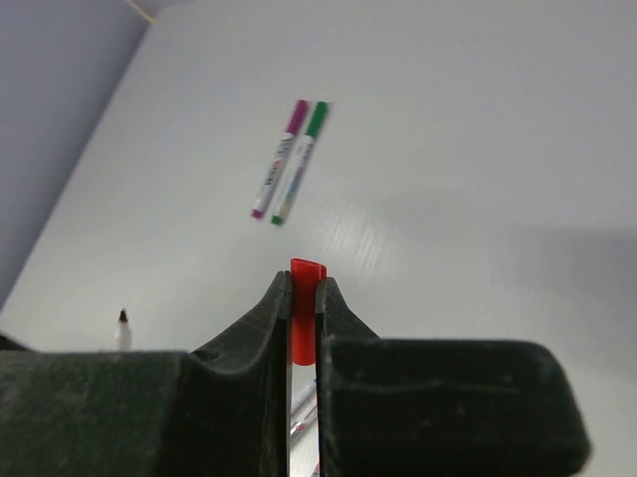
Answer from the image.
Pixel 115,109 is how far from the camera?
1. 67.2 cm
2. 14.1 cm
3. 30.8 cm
1
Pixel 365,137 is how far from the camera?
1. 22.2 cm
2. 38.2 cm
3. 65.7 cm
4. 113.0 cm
2
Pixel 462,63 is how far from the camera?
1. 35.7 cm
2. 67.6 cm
1
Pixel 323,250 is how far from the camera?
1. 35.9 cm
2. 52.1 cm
1
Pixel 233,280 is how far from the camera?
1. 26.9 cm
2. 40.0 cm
2
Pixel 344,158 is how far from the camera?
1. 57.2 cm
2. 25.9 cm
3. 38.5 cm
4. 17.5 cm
3
